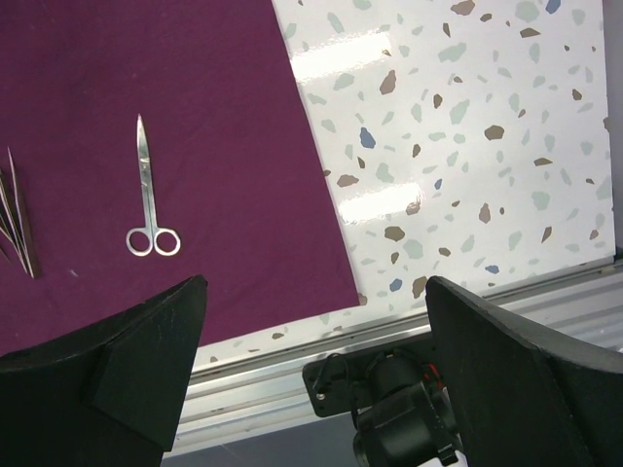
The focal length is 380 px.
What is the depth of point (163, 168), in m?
0.364
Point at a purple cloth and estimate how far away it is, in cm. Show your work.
Position in the image: (201, 67)
Endpoints: (19, 177), (322, 177)
Apparent size = 322 - 19 = 303 px
Real size ~ 29.0 cm
Distance = focal length * real size / apparent size = 380 * 29.0 / 303 = 36.4 cm
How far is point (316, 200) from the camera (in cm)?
37.9
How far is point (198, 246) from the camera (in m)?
0.388
